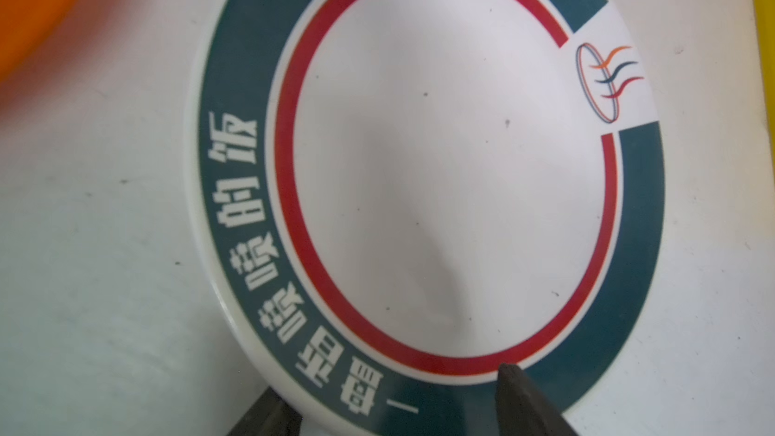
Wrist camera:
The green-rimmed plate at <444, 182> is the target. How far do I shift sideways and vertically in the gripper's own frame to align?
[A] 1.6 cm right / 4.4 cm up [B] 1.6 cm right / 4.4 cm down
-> A
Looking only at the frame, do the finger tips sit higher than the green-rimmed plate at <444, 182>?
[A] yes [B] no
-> B
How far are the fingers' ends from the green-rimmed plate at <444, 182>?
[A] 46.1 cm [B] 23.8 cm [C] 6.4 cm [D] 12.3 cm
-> C
